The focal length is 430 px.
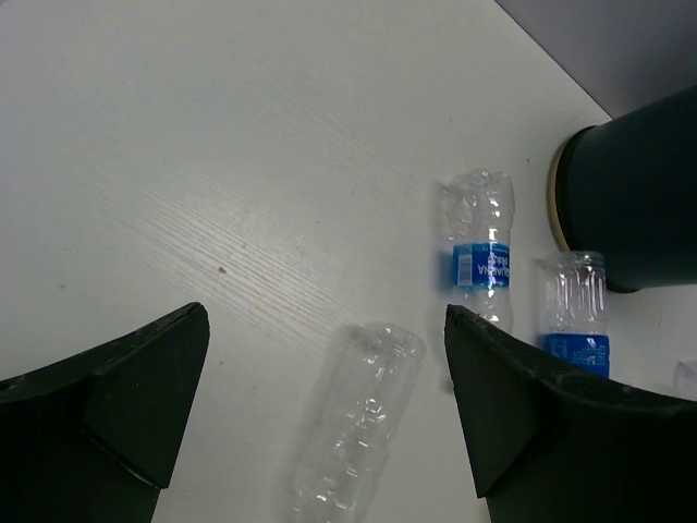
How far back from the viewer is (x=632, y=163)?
0.459m

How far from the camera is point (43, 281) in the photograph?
0.319m

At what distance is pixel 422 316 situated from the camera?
0.450 metres

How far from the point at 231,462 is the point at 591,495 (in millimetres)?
343

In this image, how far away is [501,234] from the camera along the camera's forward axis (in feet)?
1.436

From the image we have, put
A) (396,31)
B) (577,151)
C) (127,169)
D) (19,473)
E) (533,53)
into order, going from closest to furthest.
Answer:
(19,473) < (127,169) < (396,31) < (577,151) < (533,53)

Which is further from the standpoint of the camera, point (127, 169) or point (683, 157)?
point (683, 157)

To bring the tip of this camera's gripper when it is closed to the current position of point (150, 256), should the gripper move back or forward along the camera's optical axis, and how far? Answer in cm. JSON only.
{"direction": "forward", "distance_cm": 20.2}

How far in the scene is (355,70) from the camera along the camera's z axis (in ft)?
1.496

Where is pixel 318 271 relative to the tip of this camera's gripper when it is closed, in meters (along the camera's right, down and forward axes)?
(-0.015, -0.011, 0.261)

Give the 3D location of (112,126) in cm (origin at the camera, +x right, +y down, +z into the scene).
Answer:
(-18.9, -11.5, 35.2)

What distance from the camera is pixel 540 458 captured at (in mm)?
77

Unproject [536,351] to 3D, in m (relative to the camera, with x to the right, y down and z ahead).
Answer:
(0.045, 0.020, 0.097)

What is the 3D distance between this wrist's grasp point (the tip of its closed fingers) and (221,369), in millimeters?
244

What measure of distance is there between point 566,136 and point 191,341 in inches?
23.91

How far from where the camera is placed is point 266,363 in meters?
0.378

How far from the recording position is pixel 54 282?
12.67 inches

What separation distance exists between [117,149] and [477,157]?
0.385 meters

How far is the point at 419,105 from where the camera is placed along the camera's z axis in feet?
1.593

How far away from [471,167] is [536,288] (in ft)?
0.554

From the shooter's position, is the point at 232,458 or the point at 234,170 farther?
the point at 234,170

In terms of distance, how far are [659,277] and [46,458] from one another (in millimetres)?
592

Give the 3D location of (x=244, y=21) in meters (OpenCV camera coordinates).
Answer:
(-0.093, -0.237, 0.412)

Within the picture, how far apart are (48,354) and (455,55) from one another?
0.522 metres

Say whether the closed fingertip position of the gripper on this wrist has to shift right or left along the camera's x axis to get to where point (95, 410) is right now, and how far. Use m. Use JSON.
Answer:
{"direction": "left", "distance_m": 0.042}

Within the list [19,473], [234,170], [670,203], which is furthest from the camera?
[670,203]

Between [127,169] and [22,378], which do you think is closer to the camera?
[22,378]
